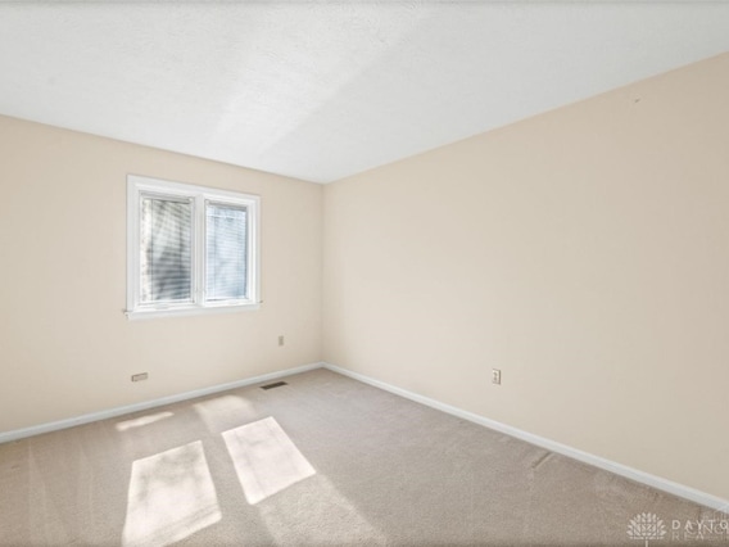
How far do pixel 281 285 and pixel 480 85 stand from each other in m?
3.14

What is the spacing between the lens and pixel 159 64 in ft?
6.65

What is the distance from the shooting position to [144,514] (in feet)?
6.24

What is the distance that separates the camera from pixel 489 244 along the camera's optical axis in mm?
3005

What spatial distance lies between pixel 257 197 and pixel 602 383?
12.5 ft

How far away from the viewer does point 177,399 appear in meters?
3.55

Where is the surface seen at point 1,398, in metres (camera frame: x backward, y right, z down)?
(-2.67, -2.82, 0.97)

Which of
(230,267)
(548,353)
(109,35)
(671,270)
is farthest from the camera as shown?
(230,267)

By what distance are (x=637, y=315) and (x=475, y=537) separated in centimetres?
166

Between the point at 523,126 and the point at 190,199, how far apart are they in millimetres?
3296

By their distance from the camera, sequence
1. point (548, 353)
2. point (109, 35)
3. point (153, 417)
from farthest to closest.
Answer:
point (153, 417)
point (548, 353)
point (109, 35)

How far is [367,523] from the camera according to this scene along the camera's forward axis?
186 centimetres

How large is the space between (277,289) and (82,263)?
1.97 m

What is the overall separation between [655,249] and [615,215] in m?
0.31

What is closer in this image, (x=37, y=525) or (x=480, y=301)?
(x=37, y=525)

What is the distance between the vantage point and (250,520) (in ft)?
6.14

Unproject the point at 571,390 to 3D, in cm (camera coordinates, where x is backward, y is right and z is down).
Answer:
(-253, 149, 84)

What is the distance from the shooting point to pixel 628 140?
2278 millimetres

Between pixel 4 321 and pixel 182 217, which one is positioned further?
pixel 182 217

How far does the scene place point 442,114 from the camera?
2728 millimetres

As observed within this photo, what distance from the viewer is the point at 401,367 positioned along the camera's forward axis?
3.80 metres

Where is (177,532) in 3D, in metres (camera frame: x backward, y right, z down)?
(-1.78, -0.96, 1.33)

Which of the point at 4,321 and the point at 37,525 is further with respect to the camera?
the point at 4,321
